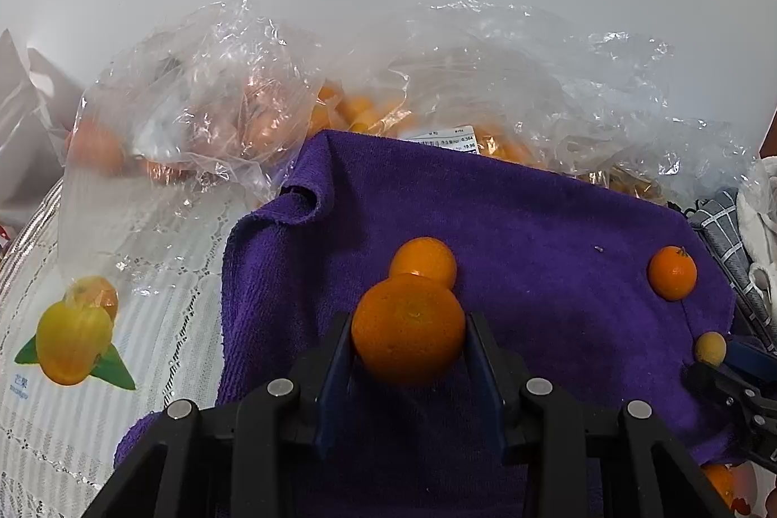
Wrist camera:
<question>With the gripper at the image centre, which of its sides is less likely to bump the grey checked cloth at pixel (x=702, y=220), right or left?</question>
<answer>Left.</answer>
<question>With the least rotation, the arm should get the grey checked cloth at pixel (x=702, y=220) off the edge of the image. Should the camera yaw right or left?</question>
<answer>Left.</answer>
